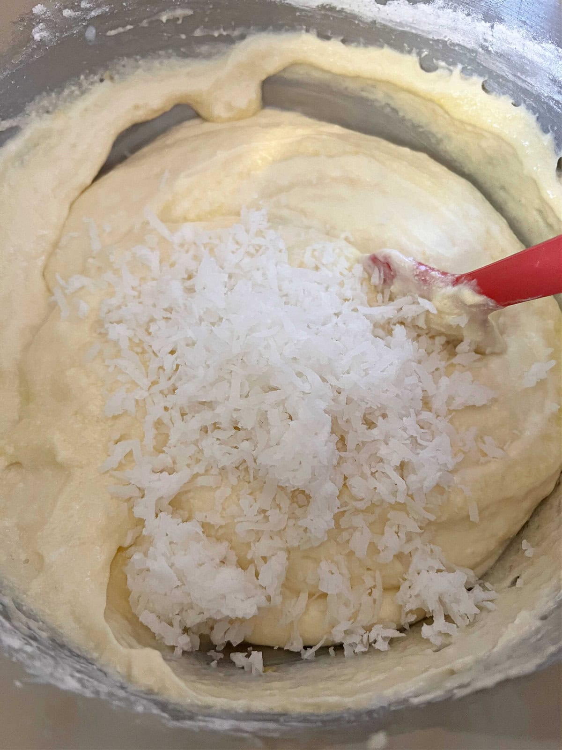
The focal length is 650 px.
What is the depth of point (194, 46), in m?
0.271
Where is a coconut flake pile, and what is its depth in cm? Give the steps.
Position in the image: (277, 436)
Endpoints: (149, 211), (378, 646)
Apparent size = √((378 - 149)² + (646 - 211)²) = 492 px
Actual size ≈ 15.5 cm
Depth = focal length × actual size / apparent size = 650 × 15.5 / 492 = 20.5 cm
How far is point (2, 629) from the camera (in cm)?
19.0
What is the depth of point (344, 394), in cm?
20.2
